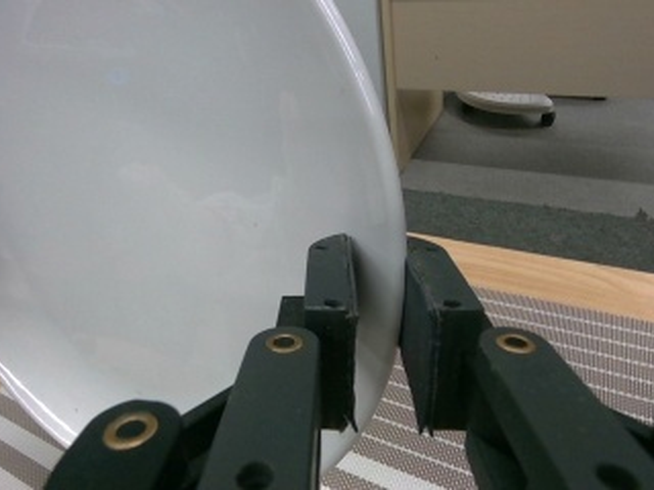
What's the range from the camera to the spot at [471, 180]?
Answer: 150.1 cm
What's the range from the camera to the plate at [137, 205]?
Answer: 16.1 cm
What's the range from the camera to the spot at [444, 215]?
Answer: 136.8 cm
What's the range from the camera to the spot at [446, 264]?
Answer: 8.8 cm
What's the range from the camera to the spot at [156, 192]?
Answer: 15.5 cm
